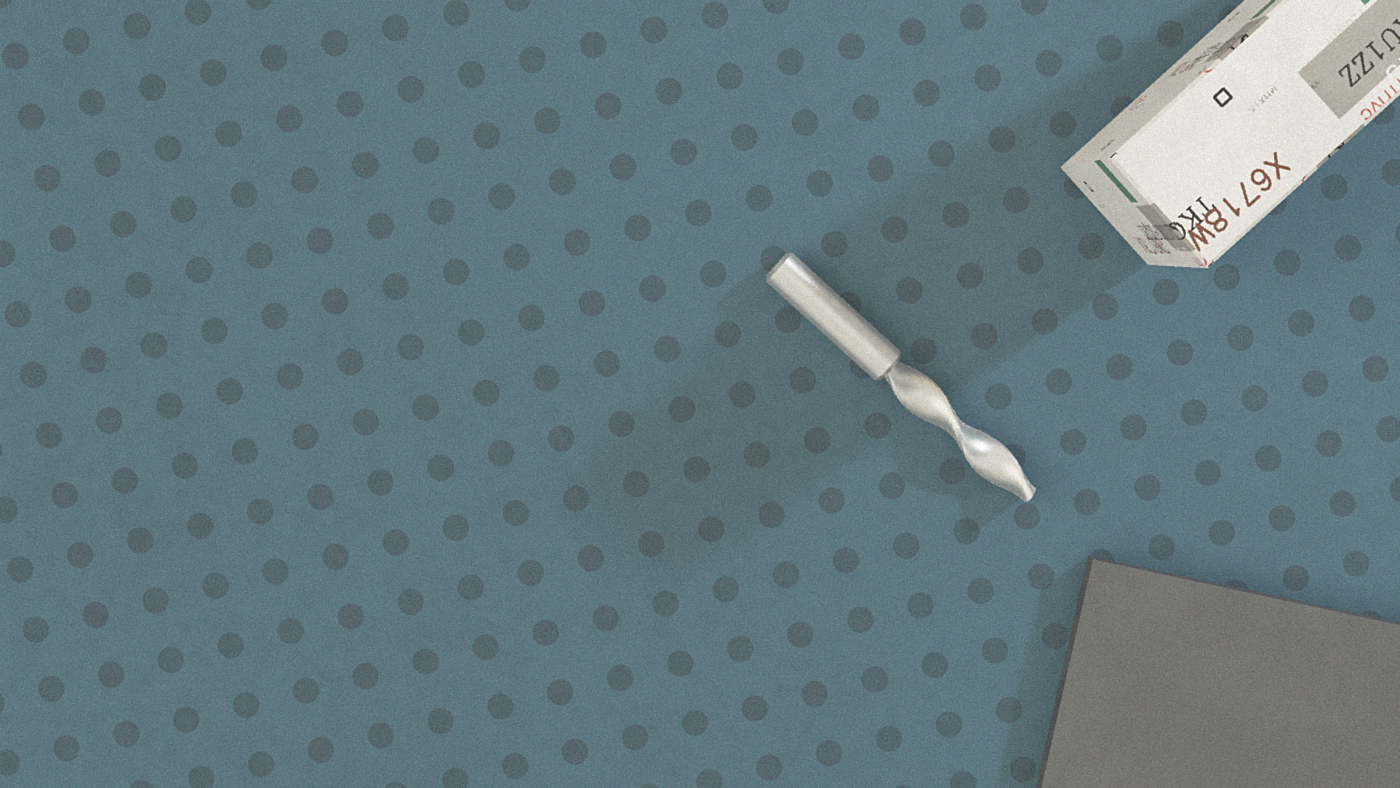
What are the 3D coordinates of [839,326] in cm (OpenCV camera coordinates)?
(3.1, -1.5, 58.0)

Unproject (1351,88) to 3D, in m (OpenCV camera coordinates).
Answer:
(0.130, -0.061, 0.516)

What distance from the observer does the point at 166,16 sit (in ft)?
1.915

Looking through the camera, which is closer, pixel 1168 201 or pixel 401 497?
pixel 1168 201

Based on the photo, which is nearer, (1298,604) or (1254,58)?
(1254,58)

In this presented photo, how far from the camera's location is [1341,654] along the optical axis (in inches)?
23.06

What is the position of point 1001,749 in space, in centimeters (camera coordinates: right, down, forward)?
(6.9, 8.2, 59.4)

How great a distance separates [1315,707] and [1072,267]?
0.375 ft

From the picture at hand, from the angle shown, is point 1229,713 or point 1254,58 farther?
point 1229,713

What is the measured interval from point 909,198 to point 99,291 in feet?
0.609

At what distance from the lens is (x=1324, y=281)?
1.929 feet

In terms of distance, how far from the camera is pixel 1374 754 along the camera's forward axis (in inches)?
23.11

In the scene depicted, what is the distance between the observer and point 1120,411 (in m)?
0.590

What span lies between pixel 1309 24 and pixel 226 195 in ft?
0.794

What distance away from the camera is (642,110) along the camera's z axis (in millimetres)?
585

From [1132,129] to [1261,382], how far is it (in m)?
0.088

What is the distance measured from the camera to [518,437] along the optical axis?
590mm

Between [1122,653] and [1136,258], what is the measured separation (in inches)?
3.54

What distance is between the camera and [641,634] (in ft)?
1.944

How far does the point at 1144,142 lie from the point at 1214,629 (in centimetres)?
12.8

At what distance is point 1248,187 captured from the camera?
0.517 metres
